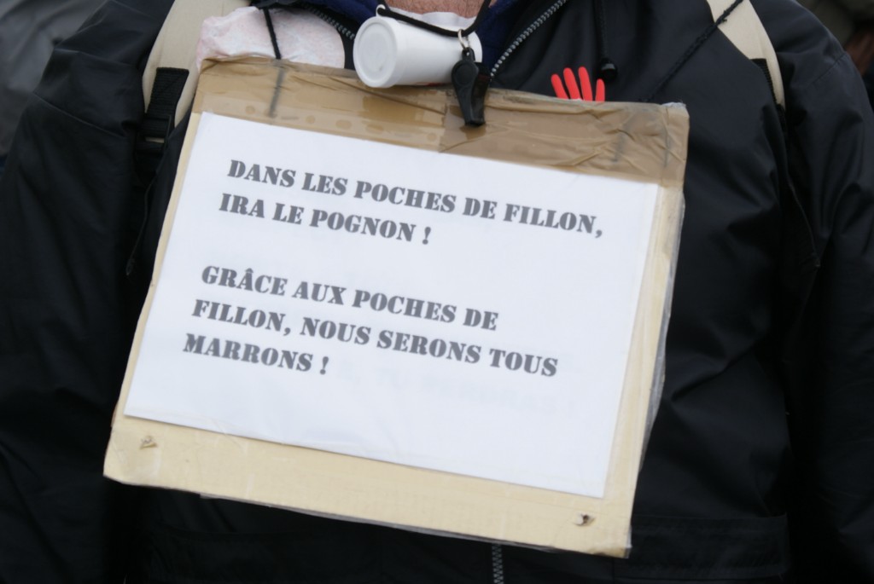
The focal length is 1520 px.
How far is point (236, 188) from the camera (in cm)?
97.5
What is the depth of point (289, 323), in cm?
95.2
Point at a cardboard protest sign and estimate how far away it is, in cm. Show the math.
Position in the image: (407, 307)
Edge pixels: (141, 320), (665, 298)
Size in pixels = √((665 − 141)² + (320 − 298)²) = 524 px
Physical size ≈ 32.8 cm
Depth = focal length × physical size / size in pixels = 1520 × 32.8 / 524 = 95.1 cm
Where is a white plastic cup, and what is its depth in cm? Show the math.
Position in the image: (405, 53)
Edge pixels: (352, 51), (481, 57)
Size in pixels = √((481 − 352)² + (57 − 51)²) = 129 px
Physical size ≈ 8.1 cm
Depth = focal length × physical size / size in pixels = 1520 × 8.1 / 129 = 95.4 cm
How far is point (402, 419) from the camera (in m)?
0.94
